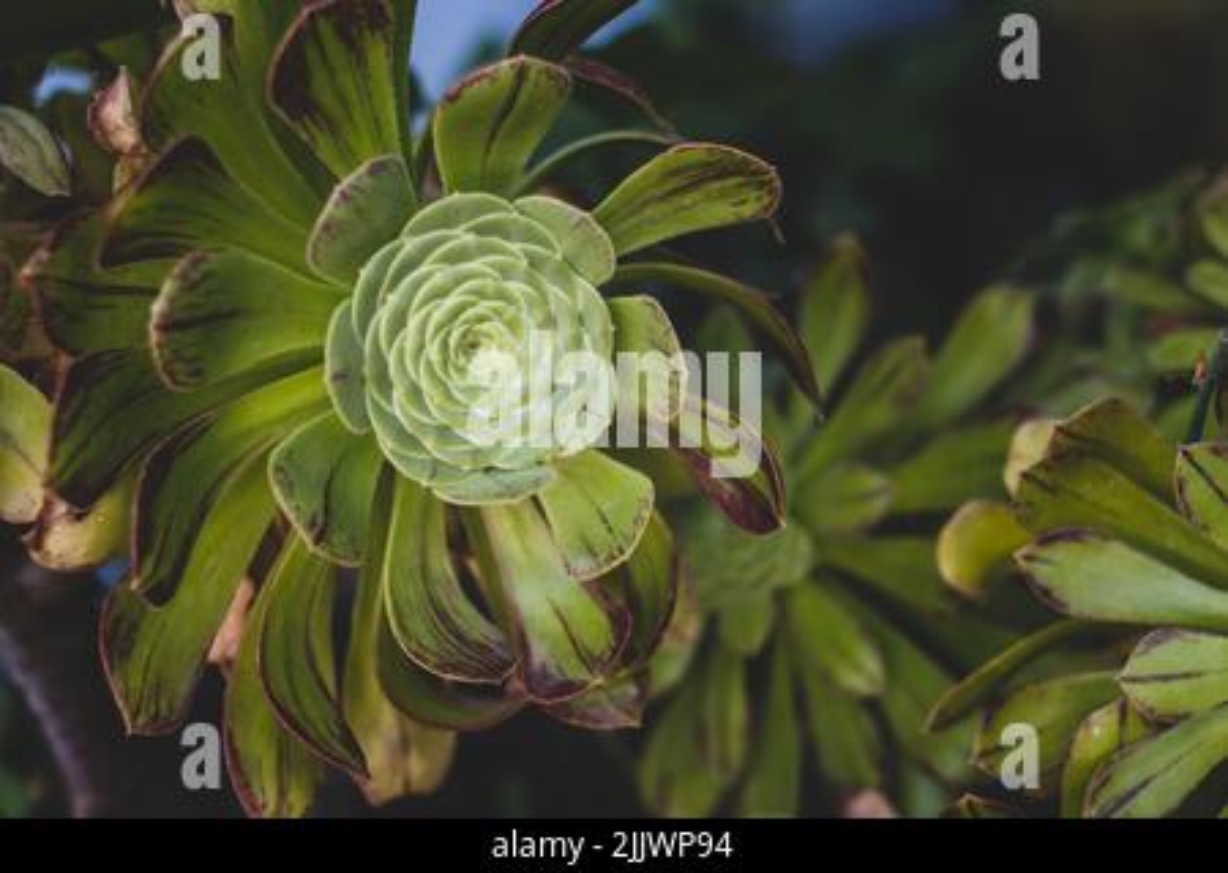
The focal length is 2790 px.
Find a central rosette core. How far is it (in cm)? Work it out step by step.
Location: (487, 345)
Edge pixels: (459, 500), (511, 203)
Span in the image = √((511 - 459)² + (500 - 203)²) = 302 px
Physical span ≈ 6.2 cm
Depth = focal length · physical span / span in the image = 2790 · 6.2 / 302 = 57.3 cm
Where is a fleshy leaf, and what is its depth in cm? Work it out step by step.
Location: (304, 656)
Edge pixels: (290, 538), (326, 759)
Span in the image = √((326 - 290)² + (759 - 538)²) = 224 px
Physical span ≈ 4.7 cm
Depth = focal length · physical span / span in the image = 2790 · 4.7 / 224 = 58.5 cm
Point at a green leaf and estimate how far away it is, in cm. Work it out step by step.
Location: (369, 697)
Edge pixels: (383, 478), (399, 795)
Span in the image = √((399 - 383)² + (795 - 478)²) = 317 px
Physical span ≈ 7.1 cm
Depth = focal length · physical span / span in the image = 2790 · 7.1 / 317 = 62.5 cm
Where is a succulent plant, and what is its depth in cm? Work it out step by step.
Location: (841, 579)
Edge pixels: (759, 814), (989, 290)
Span in the image = √((989 - 759)² + (814 - 290)²) = 572 px
Physical span ≈ 13.8 cm
Depth = focal length · physical span / span in the image = 2790 · 13.8 / 572 = 67.3 cm
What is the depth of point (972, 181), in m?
0.78
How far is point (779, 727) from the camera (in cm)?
67.7
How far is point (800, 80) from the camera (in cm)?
77.6
